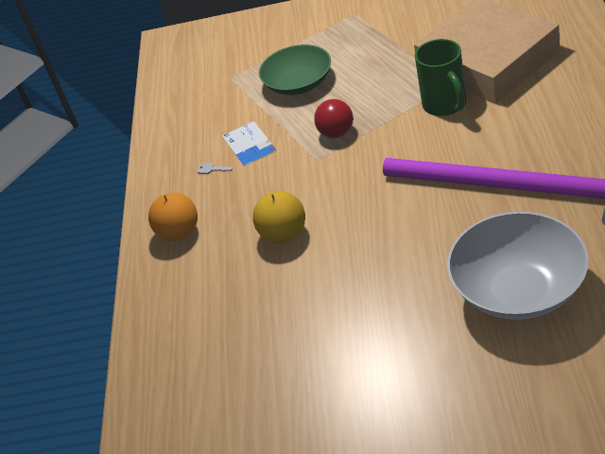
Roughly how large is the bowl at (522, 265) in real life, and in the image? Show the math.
Physical size ~ 15.9 cm
Edge pixels: (447, 265), (587, 265)
Size in the image = 587 - 447 = 140 px
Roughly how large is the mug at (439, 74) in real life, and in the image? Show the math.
Physical size ~ 10.6 cm
Edge pixels: (436, 40), (444, 114)
Size in the image = sqrt((444 - 436)**2 + (114 - 40)**2) = 74 px
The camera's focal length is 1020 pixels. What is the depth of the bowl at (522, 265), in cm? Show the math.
Distance from the camera = focal length * physical size / size in the image = 1020 * 15.9 / 140 = 115.8 cm
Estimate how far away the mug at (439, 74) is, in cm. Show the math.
Distance from the camera = focal length * physical size / size in the image = 1020 * 10.6 / 74 = 146.1 cm
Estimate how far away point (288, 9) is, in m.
1.75
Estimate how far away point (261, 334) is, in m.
1.24
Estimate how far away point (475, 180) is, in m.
1.34
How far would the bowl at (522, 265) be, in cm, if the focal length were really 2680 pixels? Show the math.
Distance from the camera = focal length * physical size / size in the image = 2680 * 15.9 / 140 = 304.4 cm
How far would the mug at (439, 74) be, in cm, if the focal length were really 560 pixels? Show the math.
Distance from the camera = focal length * physical size / size in the image = 560 * 10.6 / 74 = 80.2 cm
